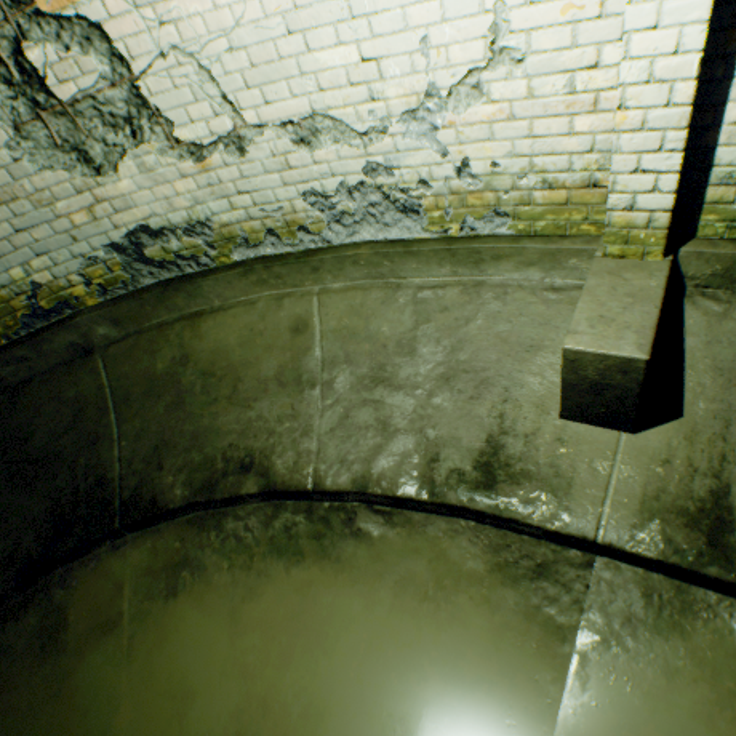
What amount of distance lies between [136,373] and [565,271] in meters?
2.92

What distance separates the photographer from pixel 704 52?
83.1 inches

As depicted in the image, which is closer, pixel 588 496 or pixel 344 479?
pixel 588 496

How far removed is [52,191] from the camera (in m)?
3.16

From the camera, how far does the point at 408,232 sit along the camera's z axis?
3.25 metres

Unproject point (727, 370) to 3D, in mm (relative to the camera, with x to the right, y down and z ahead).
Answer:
(1729, 18, 2519)

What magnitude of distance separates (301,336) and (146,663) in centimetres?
207

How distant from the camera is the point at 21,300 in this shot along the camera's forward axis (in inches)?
139

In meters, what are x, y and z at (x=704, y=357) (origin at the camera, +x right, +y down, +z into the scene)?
(1.66, -0.04, 2.57)

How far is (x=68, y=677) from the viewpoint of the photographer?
2.53 metres

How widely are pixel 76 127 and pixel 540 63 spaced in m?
2.52

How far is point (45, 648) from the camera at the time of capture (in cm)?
268

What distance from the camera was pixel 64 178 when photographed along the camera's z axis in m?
3.13

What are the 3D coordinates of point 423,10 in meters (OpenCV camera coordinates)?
(0.24, -1.59, 2.36)

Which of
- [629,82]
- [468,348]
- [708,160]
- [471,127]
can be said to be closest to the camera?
[629,82]

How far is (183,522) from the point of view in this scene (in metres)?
3.05

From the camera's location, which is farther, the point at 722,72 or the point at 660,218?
the point at 660,218

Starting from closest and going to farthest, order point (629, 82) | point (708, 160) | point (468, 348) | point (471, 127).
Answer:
1. point (629, 82)
2. point (708, 160)
3. point (471, 127)
4. point (468, 348)

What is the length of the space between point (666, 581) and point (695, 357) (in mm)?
1097

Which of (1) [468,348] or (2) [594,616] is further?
(1) [468,348]

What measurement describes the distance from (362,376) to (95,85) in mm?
2192

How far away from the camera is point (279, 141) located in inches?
117

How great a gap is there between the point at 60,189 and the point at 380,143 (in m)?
2.00
